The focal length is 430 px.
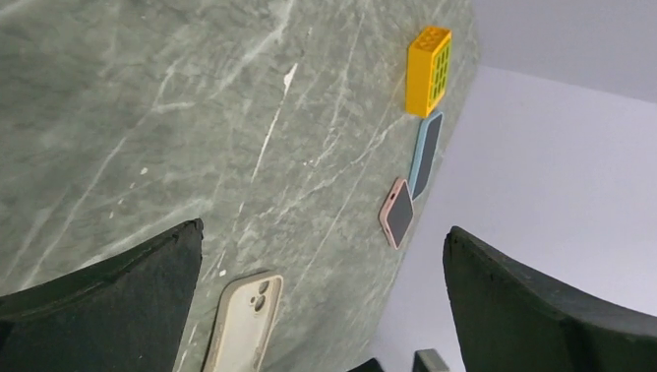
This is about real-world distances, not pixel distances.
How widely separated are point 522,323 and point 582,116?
2.856 ft

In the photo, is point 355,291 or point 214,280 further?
point 355,291

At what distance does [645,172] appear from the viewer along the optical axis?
0.750 m

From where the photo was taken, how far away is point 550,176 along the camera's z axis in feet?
2.672

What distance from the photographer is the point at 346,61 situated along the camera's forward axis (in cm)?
39.4

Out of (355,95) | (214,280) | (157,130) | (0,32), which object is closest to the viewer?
(0,32)

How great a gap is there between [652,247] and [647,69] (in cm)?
31.1

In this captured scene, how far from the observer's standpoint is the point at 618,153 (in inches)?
30.44

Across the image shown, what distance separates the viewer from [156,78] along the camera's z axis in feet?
0.749

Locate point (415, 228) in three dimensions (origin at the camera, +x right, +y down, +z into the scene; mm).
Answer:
(179, 88, 870)

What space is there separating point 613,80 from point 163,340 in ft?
2.843

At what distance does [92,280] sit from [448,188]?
0.855 metres

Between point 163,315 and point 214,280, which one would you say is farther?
point 214,280

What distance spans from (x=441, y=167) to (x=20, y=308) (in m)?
0.880

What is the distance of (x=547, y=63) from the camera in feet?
2.560

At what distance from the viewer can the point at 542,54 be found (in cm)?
75.3

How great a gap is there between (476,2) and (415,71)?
0.246m

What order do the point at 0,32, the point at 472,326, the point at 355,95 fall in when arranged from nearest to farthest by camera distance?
the point at 472,326
the point at 0,32
the point at 355,95

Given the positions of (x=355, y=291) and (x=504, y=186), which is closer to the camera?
(x=355, y=291)

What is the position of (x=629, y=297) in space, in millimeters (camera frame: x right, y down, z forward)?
(536, 198, 734)

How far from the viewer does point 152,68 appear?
0.224m

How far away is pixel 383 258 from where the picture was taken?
73.2 cm

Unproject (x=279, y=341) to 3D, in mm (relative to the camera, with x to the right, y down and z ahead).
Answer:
(-54, 174, 478)
